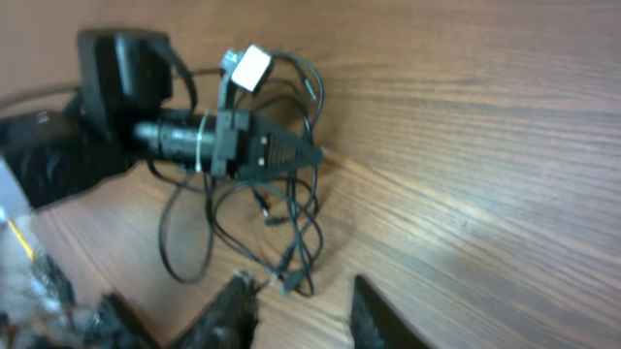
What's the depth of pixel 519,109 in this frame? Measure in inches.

Roughly 11.5 inches.

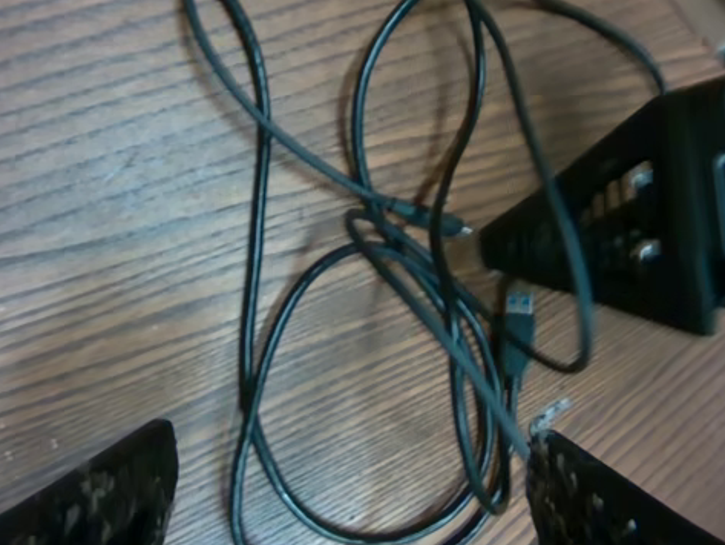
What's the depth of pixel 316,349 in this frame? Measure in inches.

Roughly 7.9 inches.

